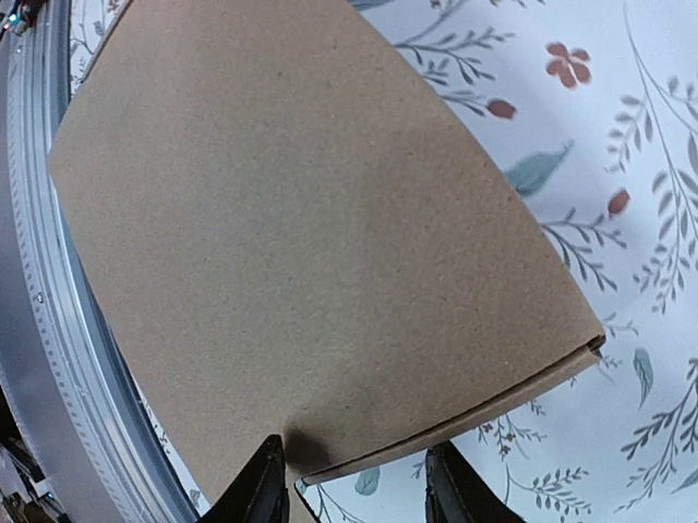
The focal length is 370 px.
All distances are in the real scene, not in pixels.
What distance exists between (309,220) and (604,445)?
0.14 m

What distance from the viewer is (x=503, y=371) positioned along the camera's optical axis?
0.231 ft

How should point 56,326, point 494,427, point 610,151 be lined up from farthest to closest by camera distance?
point 56,326 > point 494,427 > point 610,151

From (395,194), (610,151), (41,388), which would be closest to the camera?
(395,194)

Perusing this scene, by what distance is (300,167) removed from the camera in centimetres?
8.2

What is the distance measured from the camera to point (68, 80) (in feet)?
0.70

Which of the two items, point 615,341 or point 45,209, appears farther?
point 45,209

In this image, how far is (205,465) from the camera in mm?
109

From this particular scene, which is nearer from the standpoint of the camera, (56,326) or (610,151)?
(610,151)

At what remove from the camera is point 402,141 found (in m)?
0.07

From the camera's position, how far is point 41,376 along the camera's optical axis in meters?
0.31

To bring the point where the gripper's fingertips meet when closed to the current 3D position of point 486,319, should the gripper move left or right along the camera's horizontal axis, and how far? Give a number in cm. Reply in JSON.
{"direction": "right", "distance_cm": 2.6}

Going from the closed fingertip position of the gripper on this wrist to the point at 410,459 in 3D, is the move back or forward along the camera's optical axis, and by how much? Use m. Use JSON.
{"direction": "forward", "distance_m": 0.048}

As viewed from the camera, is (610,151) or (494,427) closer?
(610,151)

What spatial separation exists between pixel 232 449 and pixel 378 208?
0.09m

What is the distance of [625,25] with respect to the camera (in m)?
0.09

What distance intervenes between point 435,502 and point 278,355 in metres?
0.06

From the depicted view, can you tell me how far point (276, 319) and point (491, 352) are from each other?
5.0 centimetres

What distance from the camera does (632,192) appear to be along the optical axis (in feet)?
0.31

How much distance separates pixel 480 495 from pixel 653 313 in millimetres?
90

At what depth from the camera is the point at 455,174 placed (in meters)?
0.07

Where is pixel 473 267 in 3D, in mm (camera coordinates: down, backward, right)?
(2, -71, 24)

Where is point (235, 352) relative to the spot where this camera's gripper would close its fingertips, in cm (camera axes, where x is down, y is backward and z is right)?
(-2.8, -0.2, -3.2)

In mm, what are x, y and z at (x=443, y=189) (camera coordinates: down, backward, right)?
(-14, -71, 18)

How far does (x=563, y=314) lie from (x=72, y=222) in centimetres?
17.0

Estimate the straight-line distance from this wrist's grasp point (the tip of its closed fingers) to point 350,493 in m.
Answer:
0.09

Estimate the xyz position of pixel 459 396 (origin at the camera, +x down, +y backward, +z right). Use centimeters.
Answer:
(2.9, -7.5, 2.4)
